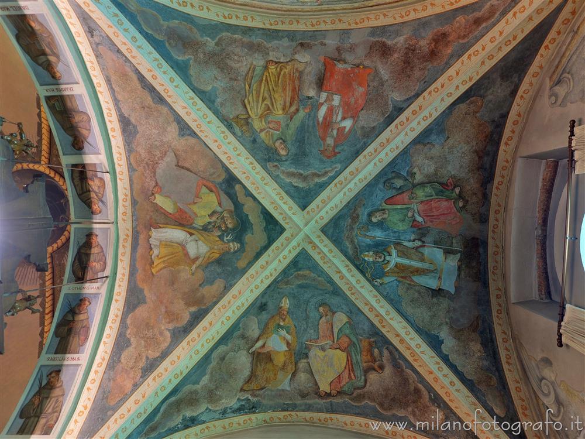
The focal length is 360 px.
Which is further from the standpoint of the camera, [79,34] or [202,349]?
[202,349]

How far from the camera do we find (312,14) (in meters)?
5.45

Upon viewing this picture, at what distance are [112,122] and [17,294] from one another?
288cm

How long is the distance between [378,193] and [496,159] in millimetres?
1962

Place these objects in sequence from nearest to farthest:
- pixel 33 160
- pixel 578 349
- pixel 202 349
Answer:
1. pixel 578 349
2. pixel 33 160
3. pixel 202 349

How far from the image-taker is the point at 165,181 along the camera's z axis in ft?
20.4

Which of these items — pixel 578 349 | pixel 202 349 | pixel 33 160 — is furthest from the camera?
pixel 202 349

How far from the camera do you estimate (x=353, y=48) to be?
18.5 feet

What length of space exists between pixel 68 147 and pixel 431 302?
655cm

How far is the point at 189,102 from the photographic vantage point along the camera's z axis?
5824mm

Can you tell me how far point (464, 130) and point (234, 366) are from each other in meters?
5.66

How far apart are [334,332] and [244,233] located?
8.10 feet

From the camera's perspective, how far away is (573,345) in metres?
4.45

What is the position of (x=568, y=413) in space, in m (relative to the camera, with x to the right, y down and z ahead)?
(3.68, 2.58, 4.75)

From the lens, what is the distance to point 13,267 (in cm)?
496

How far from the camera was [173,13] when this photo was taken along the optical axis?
5.27m

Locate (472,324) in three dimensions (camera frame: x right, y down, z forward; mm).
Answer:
(3090, 1804, 6117)

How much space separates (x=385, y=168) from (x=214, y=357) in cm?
450

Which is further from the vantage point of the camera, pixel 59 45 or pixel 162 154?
pixel 162 154

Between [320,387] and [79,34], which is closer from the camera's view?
[79,34]

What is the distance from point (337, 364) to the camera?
6.46 m

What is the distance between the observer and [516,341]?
5.70 meters

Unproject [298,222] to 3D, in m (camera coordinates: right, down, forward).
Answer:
(0.10, 0.05, 6.46)
